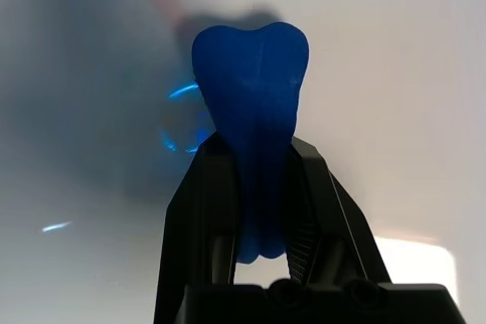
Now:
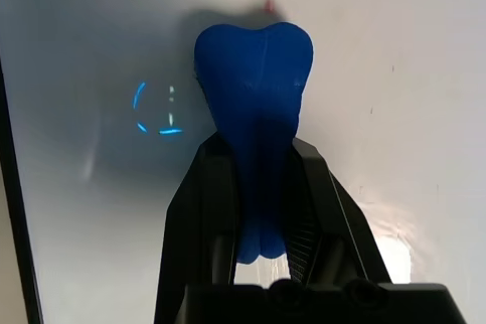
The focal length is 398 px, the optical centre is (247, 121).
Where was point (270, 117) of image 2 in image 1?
moved
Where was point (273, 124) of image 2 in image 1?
moved
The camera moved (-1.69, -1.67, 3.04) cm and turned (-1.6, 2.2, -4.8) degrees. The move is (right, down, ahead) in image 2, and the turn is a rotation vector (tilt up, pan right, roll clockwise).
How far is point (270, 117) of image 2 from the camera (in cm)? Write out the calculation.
In image 1: it moved, so can't triangulate
Depth by eye ≈ 12.0 cm
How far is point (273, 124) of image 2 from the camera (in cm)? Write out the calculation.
In image 1: it moved, so can't triangulate
Depth by eye ≈ 12.0 cm
